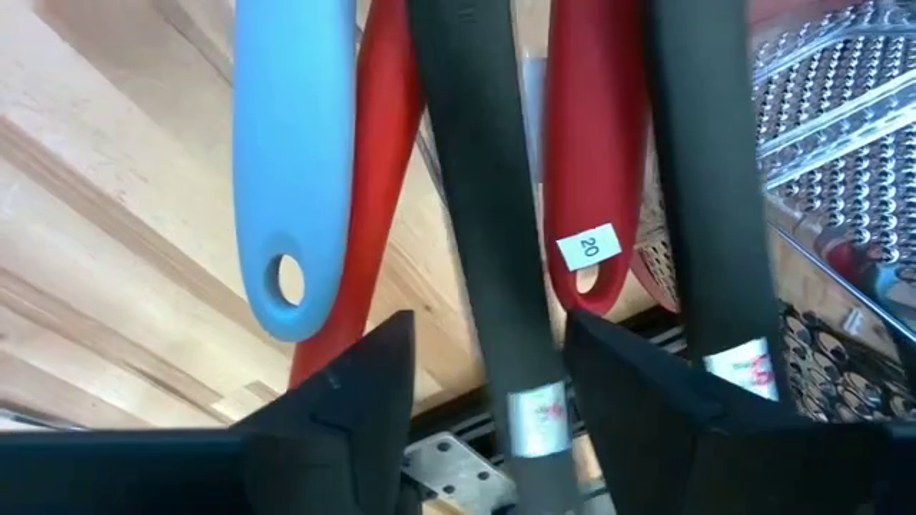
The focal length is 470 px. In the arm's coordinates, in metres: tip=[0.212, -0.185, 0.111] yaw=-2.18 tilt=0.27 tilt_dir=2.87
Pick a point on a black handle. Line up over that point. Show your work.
Black handle: pixel (487, 258)
Where the gripper would land: (499, 332)
Offset right in the picture ≈ -0.004 m
Offset up in the picture ≈ 0.024 m
Picture right, in the arm's axes = (cos(yaw), sin(yaw)) = (cos(-2.18), sin(-2.18)) = (-0.572, -0.820)
Picture up, in the arm's axes = (-sin(yaw), cos(yaw)) = (0.820, -0.572)
Move = offset right · picture right + offset up · picture up = -0.004 · (-0.572, -0.820) + 0.024 · (0.820, -0.572) = (0.022, -0.010) m
Target = tip + move = (0.212, -0.185) + (0.022, -0.010) = (0.234, -0.195) m
Length of the move = √(0.022² + (-0.010)²) = 0.024 m
Lined up before moving (within 0.02 m)? 0.024 ≥ 0.02, so no
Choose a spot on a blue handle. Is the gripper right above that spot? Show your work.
Blue handle: pixel (294, 159)
Where the gripper would land: (499, 332)
Offset right in the picture ≈ -0.039 m
Offset up in the picture ≈ 0.042 m
Picture right, in the arm's axes = (cos(yaw), sin(yaw)) = (cos(-2.18), sin(-2.18)) = (-0.572, -0.820)
Picture up, in the arm's axes = (-sin(yaw), cos(yaw)) = (0.820, -0.572)
Move = offset right · picture right + offset up · picture up = -0.039 · (-0.572, -0.820) + 0.042 · (0.820, -0.572) = (0.057, 0.008) m
Target = tip + move = (0.212, -0.185) + (0.057, 0.008) = (0.269, -0.177) m
Length of the move = √(0.057² + 0.008²) = 0.058 m
Lined up (within 0.02 m)? 0.058 ≥ 0.02, so no
